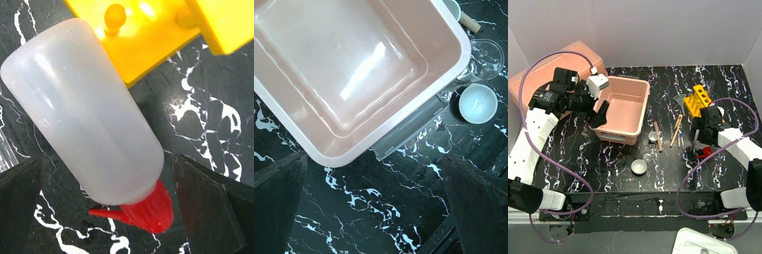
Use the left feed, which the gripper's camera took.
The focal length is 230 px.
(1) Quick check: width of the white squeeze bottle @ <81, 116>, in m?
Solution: ~0.051 metres.
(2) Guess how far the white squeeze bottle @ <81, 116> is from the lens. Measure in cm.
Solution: ~11.4 centimetres.
